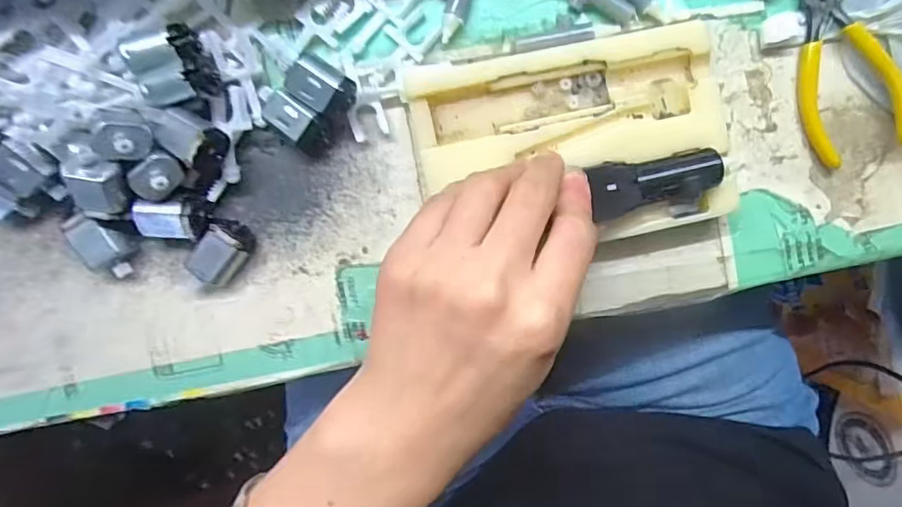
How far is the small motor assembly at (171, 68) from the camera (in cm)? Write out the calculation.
Edge pixels: (170, 23), (204, 99)
Real size ≈ 3.5 cm
Apparent size = √((204 − 170)² + (99 − 23)²) = 83 px
Focal length ≈ 550 px
Depth = focal length × real size ÷ apparent size = 550 × 3.5 ÷ 83 = 23.2 cm
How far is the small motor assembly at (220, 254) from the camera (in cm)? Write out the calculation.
Edge pixels: (243, 224), (203, 286)
Real size ≈ 3.3 cm
Apparent size = √((243 − 203)² + (286 − 224)²) = 74 px
Depth = focal length × real size ÷ apparent size = 550 × 3.3 ÷ 74 = 24.5 cm
